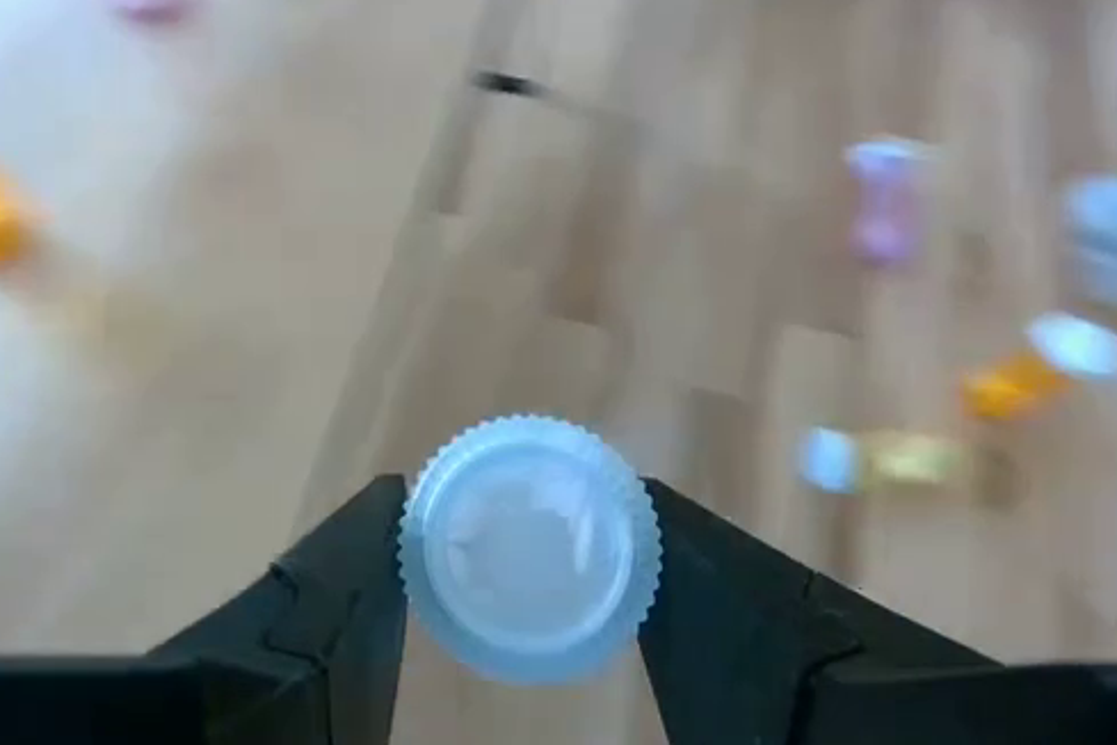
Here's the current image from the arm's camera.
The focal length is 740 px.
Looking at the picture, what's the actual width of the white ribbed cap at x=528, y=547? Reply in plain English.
The estimated width of the white ribbed cap at x=528, y=547 is 0.031 metres.
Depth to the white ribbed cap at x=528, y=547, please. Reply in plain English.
As far as I can tell, the white ribbed cap at x=528, y=547 is 0.084 metres from the camera.
